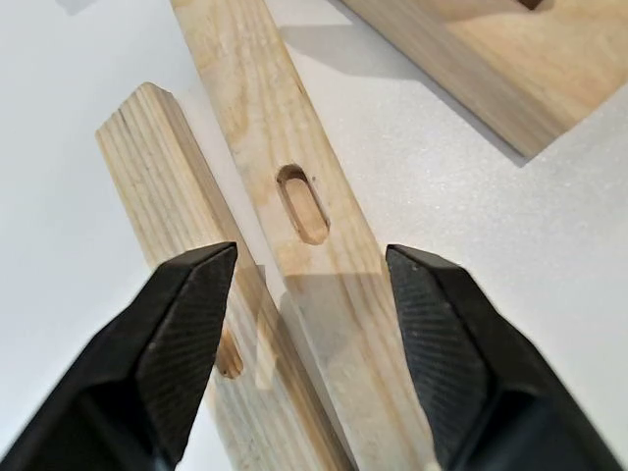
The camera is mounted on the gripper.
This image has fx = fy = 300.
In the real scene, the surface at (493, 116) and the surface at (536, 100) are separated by 1.8 cm, point to point.
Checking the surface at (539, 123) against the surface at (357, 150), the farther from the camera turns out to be the surface at (357, 150).
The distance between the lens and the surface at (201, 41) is 12.4 cm.
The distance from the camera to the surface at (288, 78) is 11.3 cm.
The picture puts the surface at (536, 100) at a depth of 8.6 cm.
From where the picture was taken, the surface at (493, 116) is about 10.3 cm away.
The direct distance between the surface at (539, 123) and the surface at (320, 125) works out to 7.0 cm.
